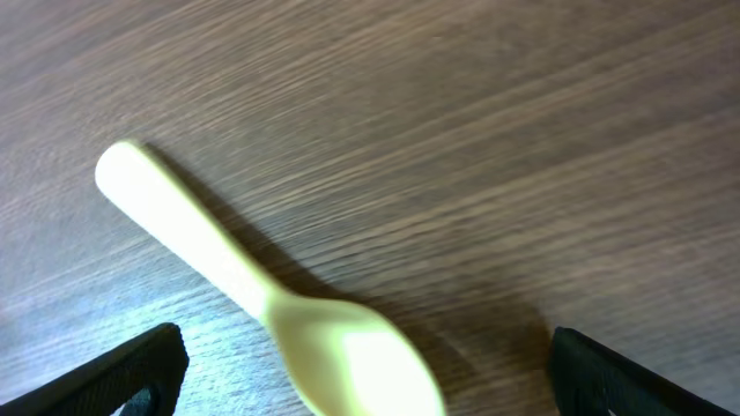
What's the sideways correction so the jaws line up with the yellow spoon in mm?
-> Left by 2 millimeters.
